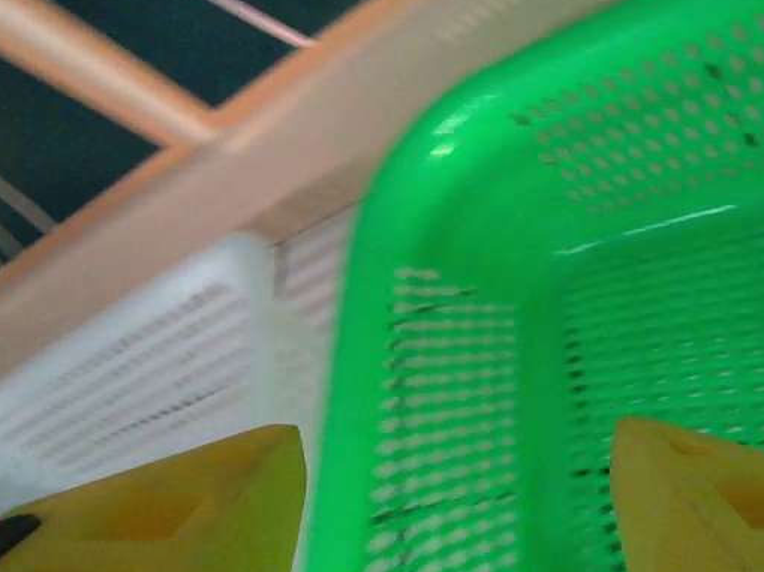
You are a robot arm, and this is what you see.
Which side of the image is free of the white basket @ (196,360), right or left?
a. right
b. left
a. right

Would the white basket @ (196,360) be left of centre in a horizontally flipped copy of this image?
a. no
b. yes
a. no

